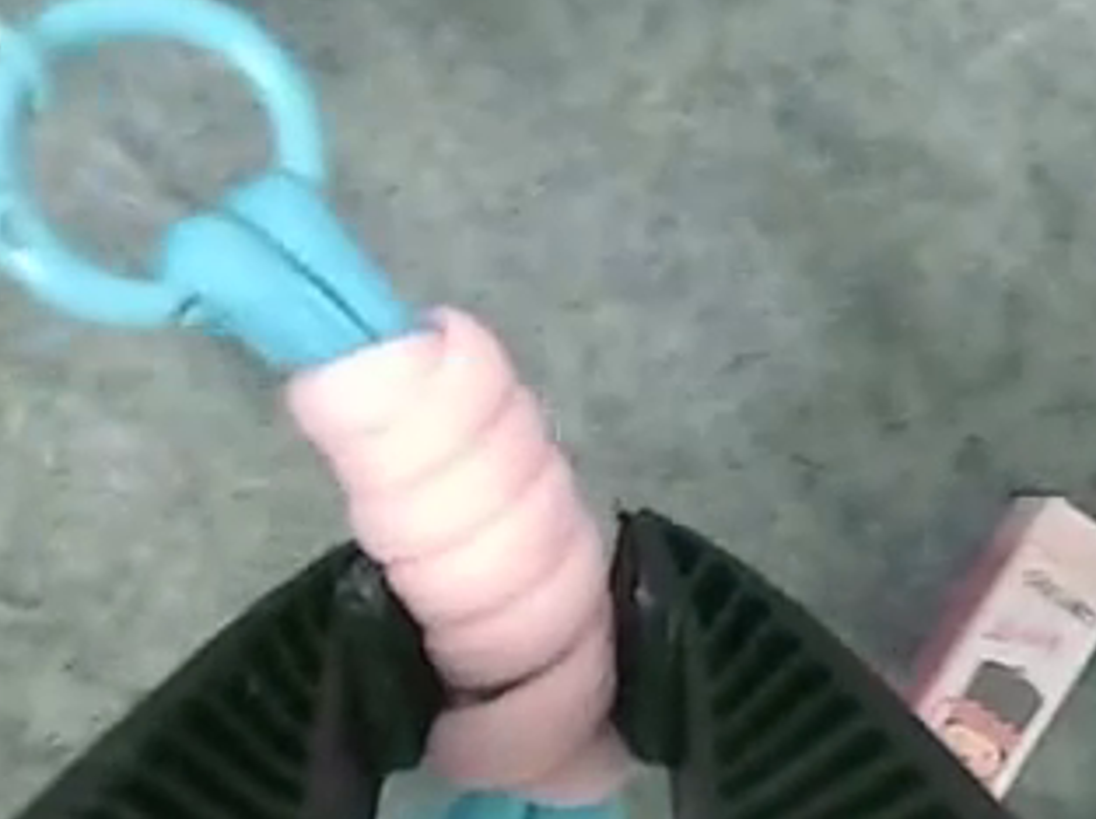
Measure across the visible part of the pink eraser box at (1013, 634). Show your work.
Actual size ≈ 2.0 cm
Endpoints: (955, 597), (1081, 678)
Size in pixels = √((1081 - 955)² + (678 - 597)²) = 150 px
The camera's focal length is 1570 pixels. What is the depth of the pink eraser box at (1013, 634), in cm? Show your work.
Distance = focal length × actual size / size in pixels = 1570 × 2.0 / 150 = 20.9 cm
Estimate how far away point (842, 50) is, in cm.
21.9
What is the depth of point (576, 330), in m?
0.213
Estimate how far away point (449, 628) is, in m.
0.121
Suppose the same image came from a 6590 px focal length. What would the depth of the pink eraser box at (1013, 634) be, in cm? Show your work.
Distance = focal length × actual size / size in pixels = 6590 × 2.0 / 150 = 87.9 cm
